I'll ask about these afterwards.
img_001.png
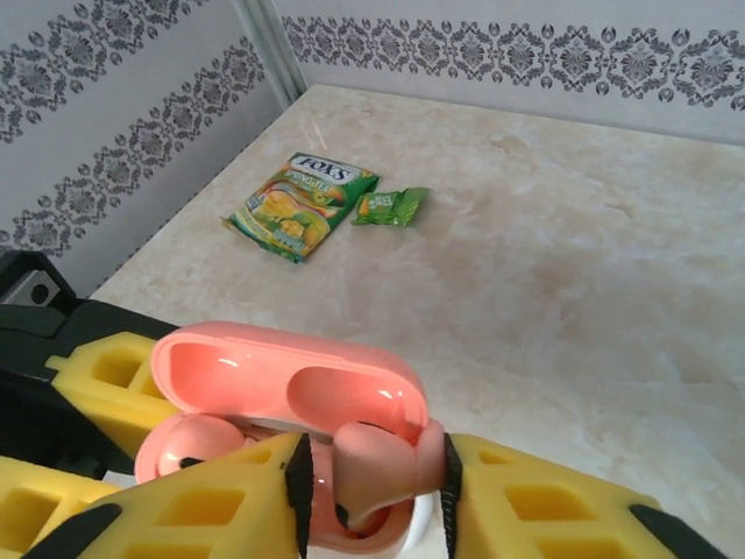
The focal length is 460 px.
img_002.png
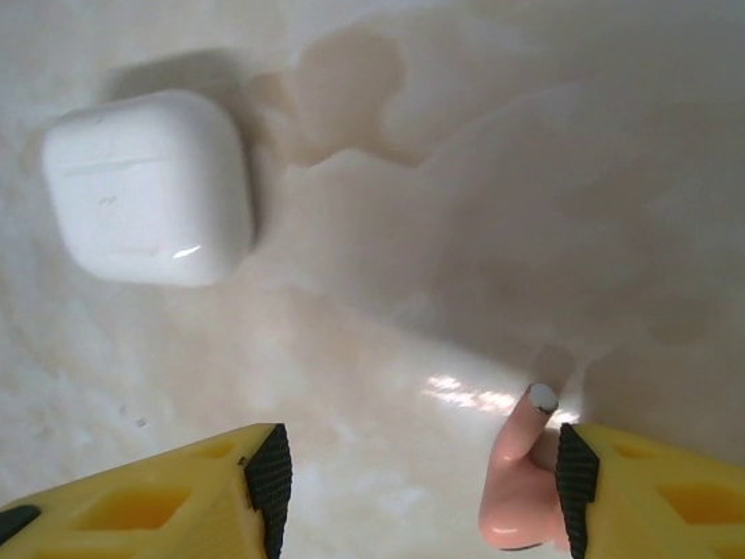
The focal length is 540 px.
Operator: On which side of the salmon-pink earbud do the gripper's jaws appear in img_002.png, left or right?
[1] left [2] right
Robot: [1]
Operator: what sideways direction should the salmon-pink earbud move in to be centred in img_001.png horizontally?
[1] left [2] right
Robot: [2]
